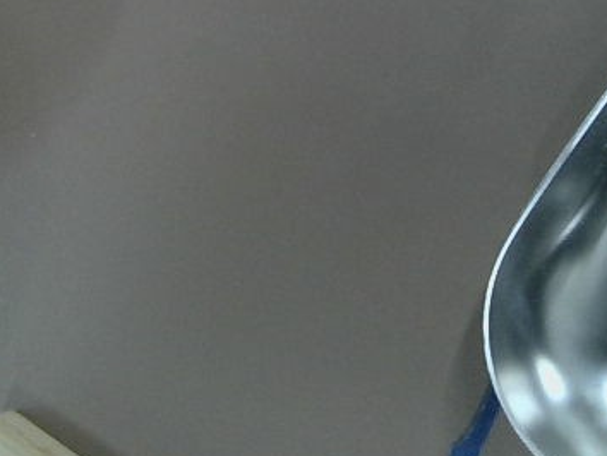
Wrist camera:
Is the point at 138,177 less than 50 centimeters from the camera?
Yes
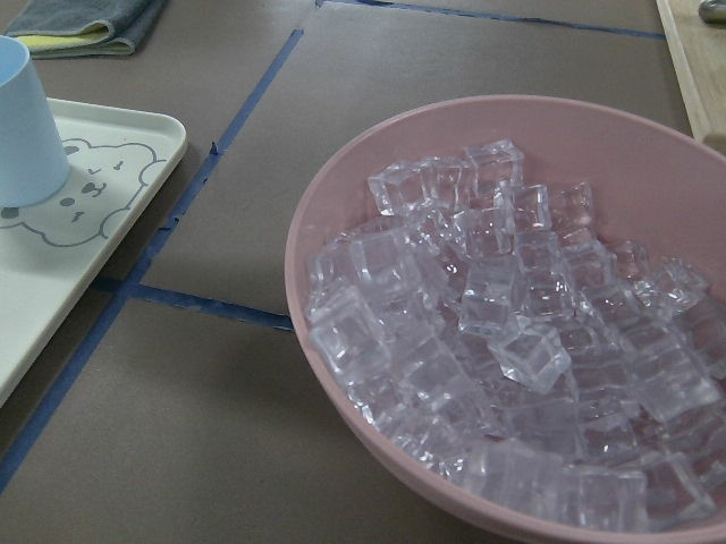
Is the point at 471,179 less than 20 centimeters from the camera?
No
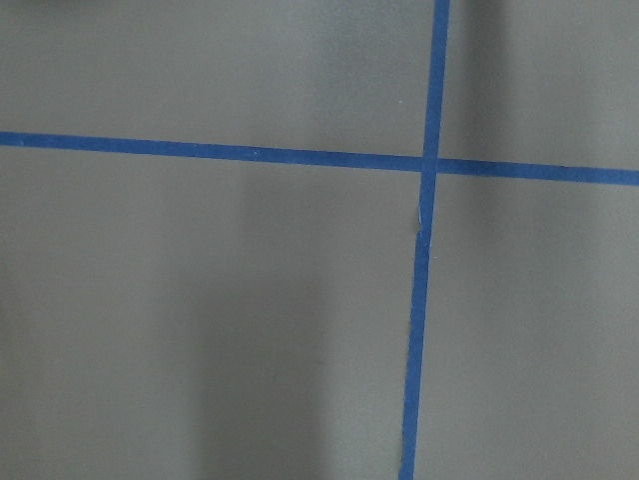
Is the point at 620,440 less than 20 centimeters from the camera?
No
